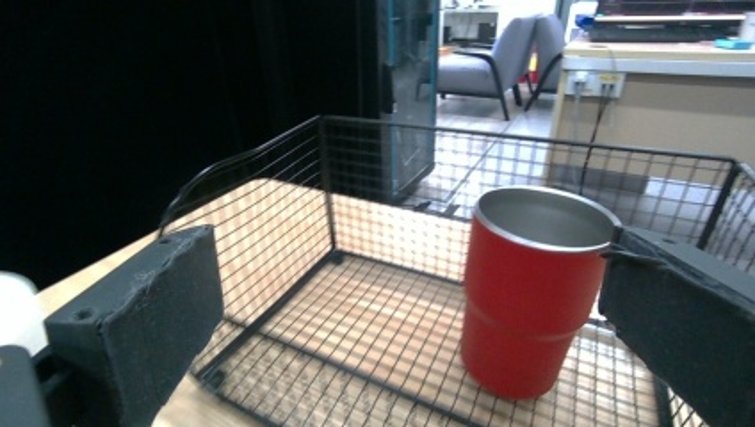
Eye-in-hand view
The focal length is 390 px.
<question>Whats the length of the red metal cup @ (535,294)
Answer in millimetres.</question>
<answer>145</answer>
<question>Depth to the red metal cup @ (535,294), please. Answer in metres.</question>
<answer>0.212</answer>
